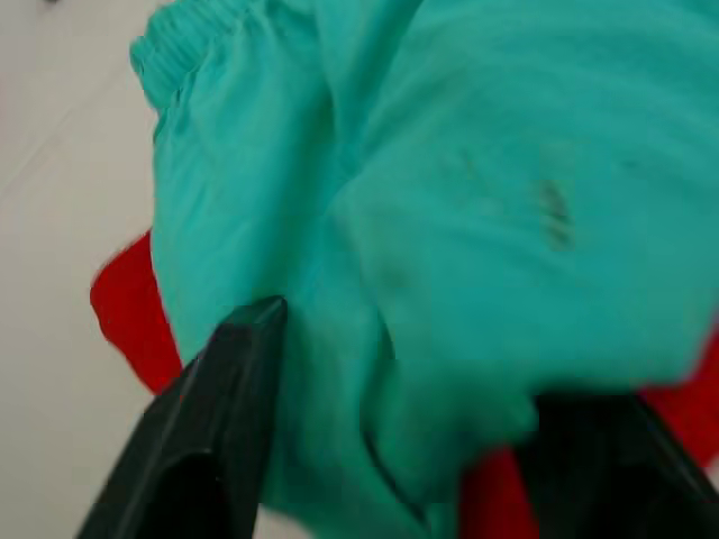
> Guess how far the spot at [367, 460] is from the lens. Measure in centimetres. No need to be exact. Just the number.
7
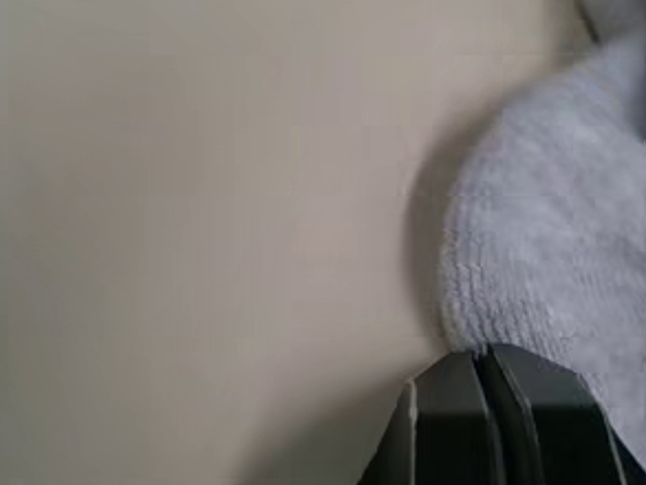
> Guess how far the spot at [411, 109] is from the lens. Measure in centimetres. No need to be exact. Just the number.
12
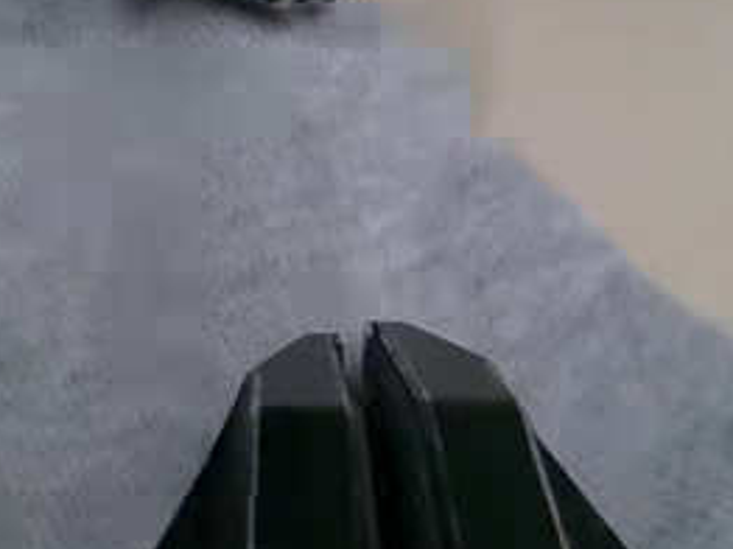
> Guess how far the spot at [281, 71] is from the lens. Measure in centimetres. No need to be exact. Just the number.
12
